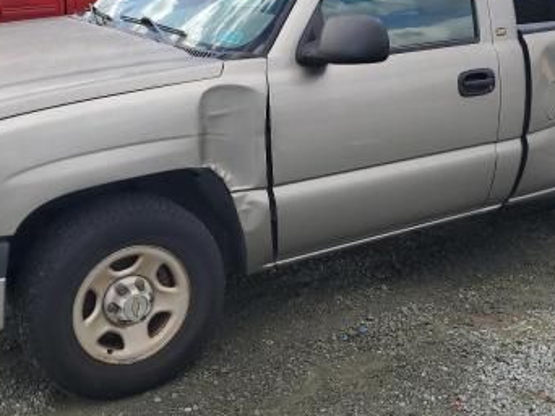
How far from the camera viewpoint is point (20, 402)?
10.6 ft

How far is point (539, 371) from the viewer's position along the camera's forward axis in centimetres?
349

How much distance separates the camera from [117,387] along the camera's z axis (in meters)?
3.16

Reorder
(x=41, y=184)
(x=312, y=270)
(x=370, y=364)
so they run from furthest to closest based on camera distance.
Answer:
(x=312, y=270) > (x=370, y=364) > (x=41, y=184)

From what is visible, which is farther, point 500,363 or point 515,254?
point 515,254

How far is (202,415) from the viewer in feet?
10.3

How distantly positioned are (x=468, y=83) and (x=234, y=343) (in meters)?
1.55

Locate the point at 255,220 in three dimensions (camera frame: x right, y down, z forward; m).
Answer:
(-0.09, 0.05, 3.30)

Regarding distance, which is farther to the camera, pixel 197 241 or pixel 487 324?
pixel 487 324

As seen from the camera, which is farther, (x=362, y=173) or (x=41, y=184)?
(x=362, y=173)

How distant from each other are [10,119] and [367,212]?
1.56 m

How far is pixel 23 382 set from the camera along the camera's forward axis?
337 cm

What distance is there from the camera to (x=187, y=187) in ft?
10.8

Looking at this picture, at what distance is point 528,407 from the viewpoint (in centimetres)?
323

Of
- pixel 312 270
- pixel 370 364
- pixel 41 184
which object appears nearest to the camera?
pixel 41 184

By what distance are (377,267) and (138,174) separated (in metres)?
1.88

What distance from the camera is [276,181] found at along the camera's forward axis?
10.9ft

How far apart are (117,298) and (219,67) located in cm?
94

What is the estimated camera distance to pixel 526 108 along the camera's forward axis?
398cm

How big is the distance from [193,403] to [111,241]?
0.73 m

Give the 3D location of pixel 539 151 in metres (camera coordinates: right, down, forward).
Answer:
(1.29, -0.28, 4.11)

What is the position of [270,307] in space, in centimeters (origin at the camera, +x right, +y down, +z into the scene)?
(-3, 48, 404)

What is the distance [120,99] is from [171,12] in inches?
35.9
